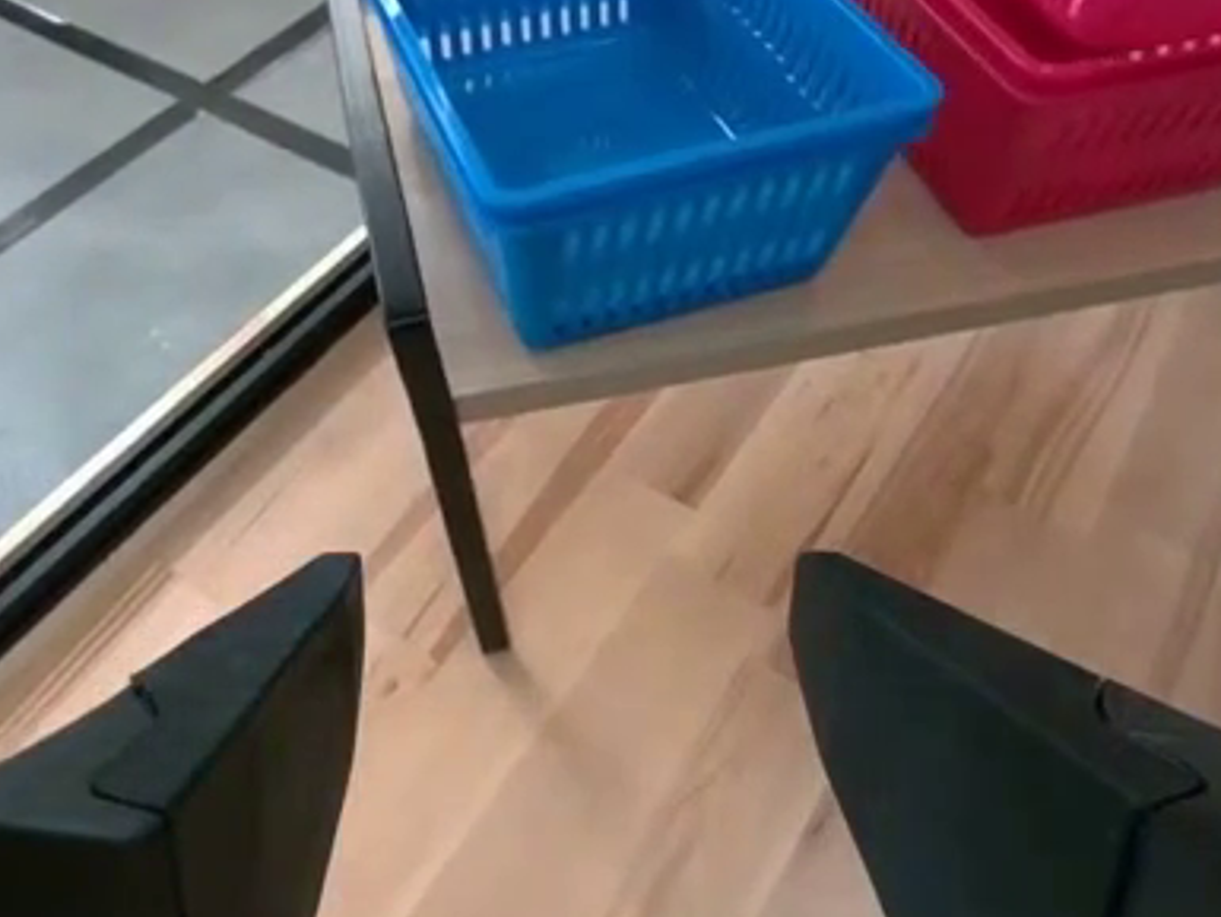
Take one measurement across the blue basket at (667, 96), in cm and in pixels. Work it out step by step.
True size ≈ 11.1 cm
Edges: (425, 135), (865, 14)
Size in the image = √((865 − 425)² + (135 − 14)²) = 456 px
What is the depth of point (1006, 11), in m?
0.265
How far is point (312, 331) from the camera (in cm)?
47.4
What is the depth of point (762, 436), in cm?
44.1
